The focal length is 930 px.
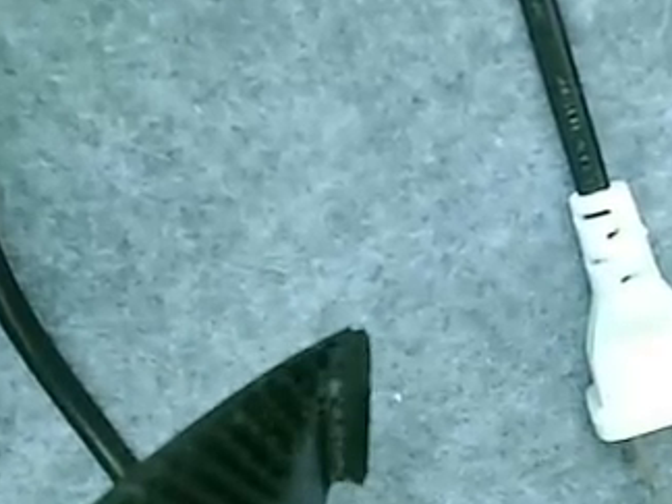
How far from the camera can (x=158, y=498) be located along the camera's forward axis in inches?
3.82

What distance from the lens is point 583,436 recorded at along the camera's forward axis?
0.164 metres

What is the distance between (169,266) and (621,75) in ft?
0.268

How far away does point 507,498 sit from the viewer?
17.1cm

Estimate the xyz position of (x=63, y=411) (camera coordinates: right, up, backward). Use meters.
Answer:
(-0.047, -0.028, -0.173)

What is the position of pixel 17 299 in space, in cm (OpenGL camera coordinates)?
(-5.3, -0.8, -16.5)

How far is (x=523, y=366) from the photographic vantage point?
0.529ft

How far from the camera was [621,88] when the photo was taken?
0.464ft

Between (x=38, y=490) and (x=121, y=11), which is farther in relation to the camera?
(x=38, y=490)

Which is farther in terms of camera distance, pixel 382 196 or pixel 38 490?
pixel 38 490

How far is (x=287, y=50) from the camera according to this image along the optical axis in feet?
0.484

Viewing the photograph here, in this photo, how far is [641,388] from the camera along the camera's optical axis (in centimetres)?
14.6

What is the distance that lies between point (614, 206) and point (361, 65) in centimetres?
4.6

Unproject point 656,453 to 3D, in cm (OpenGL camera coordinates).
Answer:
(5.7, -3.6, -16.4)

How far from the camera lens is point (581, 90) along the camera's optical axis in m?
0.141

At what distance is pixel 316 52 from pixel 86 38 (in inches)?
1.45

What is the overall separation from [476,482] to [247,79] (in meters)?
0.082

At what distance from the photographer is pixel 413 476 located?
0.172 meters

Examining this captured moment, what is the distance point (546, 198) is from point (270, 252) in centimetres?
4.7

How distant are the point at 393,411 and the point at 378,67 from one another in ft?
0.202
